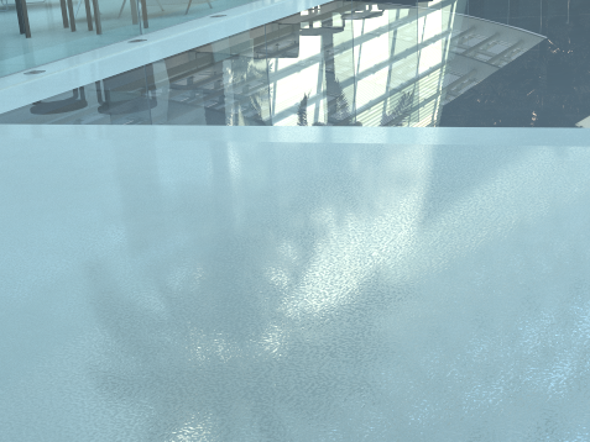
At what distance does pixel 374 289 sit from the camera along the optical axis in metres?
3.70

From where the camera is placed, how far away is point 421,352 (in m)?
3.17

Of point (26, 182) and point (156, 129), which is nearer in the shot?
point (26, 182)

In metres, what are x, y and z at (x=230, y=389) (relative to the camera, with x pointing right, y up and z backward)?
(-0.18, -0.47, -3.00)

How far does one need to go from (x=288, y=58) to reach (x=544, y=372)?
6554mm

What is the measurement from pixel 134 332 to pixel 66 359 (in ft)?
0.89

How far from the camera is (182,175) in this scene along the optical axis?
17.9 ft

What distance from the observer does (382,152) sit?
5599 mm

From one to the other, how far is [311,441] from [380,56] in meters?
6.55

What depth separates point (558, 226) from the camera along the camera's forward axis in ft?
13.8

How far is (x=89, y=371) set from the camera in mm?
3182

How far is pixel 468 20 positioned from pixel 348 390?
800 centimetres

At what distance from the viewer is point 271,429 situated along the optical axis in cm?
275

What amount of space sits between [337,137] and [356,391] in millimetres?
3337

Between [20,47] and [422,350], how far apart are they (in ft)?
24.1

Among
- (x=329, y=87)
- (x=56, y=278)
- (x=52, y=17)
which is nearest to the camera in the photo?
(x=56, y=278)

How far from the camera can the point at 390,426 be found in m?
2.73

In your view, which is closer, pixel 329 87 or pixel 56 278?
pixel 56 278

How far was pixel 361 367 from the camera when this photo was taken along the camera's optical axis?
10.1ft

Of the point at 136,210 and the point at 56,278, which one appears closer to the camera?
the point at 56,278

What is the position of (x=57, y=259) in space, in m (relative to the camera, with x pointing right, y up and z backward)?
(-0.95, -0.15, -4.28)

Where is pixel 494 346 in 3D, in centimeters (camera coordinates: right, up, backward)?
(57, -36, -318)

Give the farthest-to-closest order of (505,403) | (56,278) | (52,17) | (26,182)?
(52,17) → (26,182) → (56,278) → (505,403)
